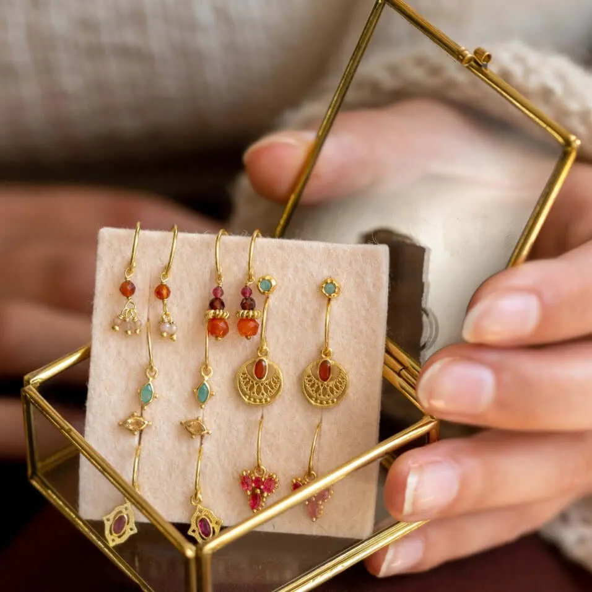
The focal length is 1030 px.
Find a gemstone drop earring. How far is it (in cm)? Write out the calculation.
Location: (165, 295)
Edge pixels: (165, 338), (175, 224)
Size in pixels = √((175 - 165)² + (338 - 224)²) = 114 px
Physical size ≈ 2.5 cm
Distance from the camera = focal length · physical size / size in pixels = 1030 · 2.5 / 114 = 22.6 cm
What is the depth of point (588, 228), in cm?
25.2
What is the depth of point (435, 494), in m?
0.218
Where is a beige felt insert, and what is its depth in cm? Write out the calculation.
Location: (225, 362)
Edge pixels: (89, 399), (381, 355)
Size in pixels = √((381 - 89)² + (399 - 355)²) = 295 px
Physical size ≈ 6.4 cm
Distance from the camera = focal length · physical size / size in pixels = 1030 · 6.4 / 295 = 22.3 cm
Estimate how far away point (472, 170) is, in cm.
25.3
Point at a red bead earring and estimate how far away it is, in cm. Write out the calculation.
Location: (217, 301)
Edge pixels: (217, 339), (222, 228)
Size in pixels = √((222 - 217)² + (339 - 228)²) = 111 px
Physical size ≈ 2.4 cm
Distance from the camera = focal length · physical size / size in pixels = 1030 · 2.4 / 111 = 22.3 cm
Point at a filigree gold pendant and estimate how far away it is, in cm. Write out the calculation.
Location: (259, 381)
Edge pixels: (255, 358), (264, 404)
Size in pixels = √((264 - 255)² + (404 - 358)²) = 47 px
Physical size ≈ 1.0 cm
Distance from the camera = focal length · physical size / size in pixels = 1030 · 1.0 / 47 = 21.9 cm
